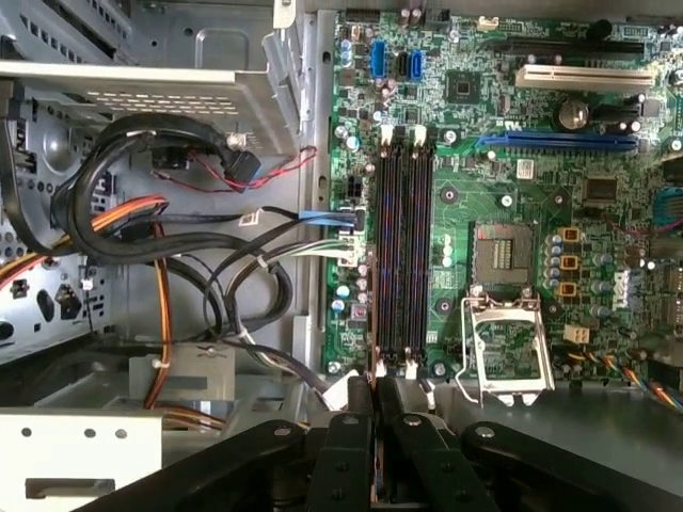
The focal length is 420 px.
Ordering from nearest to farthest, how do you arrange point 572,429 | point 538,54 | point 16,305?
1. point 16,305
2. point 572,429
3. point 538,54

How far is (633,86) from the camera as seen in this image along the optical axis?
0.889ft

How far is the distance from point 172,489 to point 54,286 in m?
0.201

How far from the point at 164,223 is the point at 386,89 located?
170 mm

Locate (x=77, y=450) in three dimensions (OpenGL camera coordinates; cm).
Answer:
(-8.6, -6.2, -13.6)

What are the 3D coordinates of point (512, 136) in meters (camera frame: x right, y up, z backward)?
(0.111, 0.081, -0.272)

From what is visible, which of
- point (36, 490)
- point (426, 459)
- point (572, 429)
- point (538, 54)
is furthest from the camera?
point (538, 54)

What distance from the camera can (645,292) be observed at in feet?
0.953

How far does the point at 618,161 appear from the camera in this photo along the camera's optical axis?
28.6 cm

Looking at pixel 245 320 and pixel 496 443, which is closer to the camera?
pixel 496 443

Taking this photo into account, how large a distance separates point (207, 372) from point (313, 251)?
92 mm

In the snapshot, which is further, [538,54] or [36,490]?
[538,54]

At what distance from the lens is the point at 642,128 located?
0.285 meters

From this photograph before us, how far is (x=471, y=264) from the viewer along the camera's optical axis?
0.285m

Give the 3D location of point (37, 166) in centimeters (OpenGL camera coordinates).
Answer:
(-15.8, 4.8, -21.6)

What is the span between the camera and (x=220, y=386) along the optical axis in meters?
0.240

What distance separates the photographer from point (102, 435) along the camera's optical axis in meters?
0.136

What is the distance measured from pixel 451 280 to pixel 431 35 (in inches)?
6.42

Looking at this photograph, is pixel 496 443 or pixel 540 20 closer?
pixel 496 443

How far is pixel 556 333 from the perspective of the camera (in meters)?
0.290

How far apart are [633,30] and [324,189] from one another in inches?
9.18

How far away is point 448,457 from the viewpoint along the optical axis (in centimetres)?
9.3

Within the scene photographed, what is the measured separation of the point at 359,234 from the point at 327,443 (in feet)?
0.609
